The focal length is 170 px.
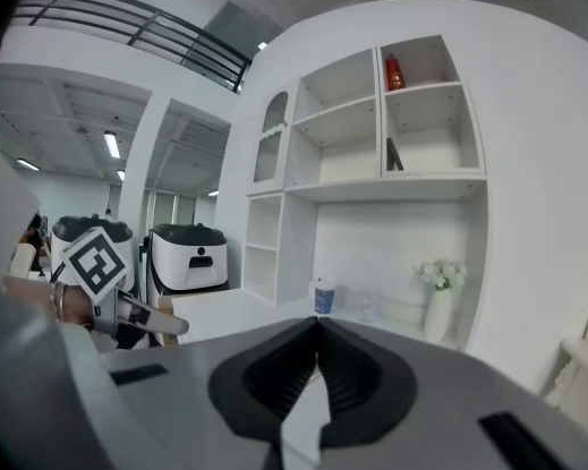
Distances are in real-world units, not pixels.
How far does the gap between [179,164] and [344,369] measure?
4.828 meters

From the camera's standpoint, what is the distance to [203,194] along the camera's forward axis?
19.231 ft

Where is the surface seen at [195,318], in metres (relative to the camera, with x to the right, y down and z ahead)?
(-0.362, 0.297, 0.551)

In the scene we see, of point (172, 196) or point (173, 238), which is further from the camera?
point (172, 196)

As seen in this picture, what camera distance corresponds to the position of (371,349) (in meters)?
0.064

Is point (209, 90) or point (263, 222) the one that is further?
point (209, 90)

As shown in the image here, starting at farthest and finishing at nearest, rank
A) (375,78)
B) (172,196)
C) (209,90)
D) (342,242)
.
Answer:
(172,196)
(209,90)
(342,242)
(375,78)

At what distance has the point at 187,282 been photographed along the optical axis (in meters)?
1.038

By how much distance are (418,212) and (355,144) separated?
1.500 ft

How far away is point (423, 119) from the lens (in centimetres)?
46.8

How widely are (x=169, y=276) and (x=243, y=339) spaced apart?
3.914 ft

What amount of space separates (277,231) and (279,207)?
14.9cm

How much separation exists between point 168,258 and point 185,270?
129 mm

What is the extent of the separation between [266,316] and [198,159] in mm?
3878

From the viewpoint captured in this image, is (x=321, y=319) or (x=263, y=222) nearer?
(x=321, y=319)

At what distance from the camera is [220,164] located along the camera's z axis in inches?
141.92

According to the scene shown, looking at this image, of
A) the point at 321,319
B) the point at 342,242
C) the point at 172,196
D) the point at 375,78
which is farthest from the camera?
the point at 172,196

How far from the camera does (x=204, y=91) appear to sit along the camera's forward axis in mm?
1602

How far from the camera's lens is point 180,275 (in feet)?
3.291

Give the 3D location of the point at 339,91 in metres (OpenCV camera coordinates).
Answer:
(0.222, -0.795, 0.747)

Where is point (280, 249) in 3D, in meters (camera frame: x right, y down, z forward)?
(-0.058, 0.063, 0.726)

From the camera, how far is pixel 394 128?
0.520 m

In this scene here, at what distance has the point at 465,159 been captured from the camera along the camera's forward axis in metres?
0.377
